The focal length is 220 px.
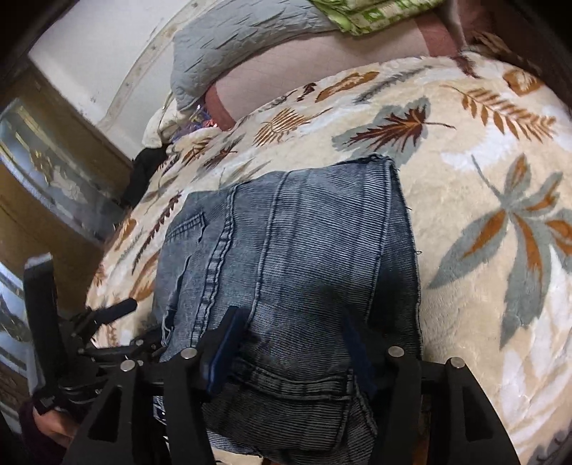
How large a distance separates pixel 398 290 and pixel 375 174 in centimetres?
6.8

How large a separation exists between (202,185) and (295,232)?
354 millimetres

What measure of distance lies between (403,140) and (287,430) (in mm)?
263

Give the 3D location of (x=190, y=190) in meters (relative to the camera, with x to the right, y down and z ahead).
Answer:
(-0.214, -0.133, 0.425)

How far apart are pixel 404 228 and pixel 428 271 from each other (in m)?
0.035

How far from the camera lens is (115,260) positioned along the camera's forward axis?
525mm

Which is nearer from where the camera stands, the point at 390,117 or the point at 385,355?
the point at 385,355

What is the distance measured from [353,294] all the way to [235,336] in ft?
0.203

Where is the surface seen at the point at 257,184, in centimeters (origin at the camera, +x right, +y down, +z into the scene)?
(-2.2, -4.8, 14.8)

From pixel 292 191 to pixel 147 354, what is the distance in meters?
0.165

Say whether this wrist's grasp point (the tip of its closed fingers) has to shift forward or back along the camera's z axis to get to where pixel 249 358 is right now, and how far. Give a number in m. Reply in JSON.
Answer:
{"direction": "back", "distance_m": 0.025}

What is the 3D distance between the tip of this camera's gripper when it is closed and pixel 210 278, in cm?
5.6

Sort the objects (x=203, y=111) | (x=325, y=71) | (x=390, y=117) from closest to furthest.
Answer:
(x=390, y=117), (x=325, y=71), (x=203, y=111)

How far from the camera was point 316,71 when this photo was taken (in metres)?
0.432

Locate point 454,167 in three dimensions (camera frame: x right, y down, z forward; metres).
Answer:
(0.143, -0.073, 0.140)

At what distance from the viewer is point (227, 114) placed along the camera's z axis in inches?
23.43

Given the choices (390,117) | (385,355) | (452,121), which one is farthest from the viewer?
(390,117)

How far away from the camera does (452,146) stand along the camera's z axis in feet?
0.493

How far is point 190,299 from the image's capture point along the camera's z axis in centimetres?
13.9

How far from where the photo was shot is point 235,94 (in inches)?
21.14

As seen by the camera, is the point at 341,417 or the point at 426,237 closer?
the point at 341,417

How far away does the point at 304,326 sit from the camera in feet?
0.351

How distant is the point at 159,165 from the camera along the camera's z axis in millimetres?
786

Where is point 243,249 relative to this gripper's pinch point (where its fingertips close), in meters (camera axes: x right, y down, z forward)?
(-0.030, -0.038, 0.005)

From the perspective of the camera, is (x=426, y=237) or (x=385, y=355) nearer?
(x=385, y=355)

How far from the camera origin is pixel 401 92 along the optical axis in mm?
237

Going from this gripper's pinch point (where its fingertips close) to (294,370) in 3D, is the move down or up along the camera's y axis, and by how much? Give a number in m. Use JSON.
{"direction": "down", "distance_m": 0.022}
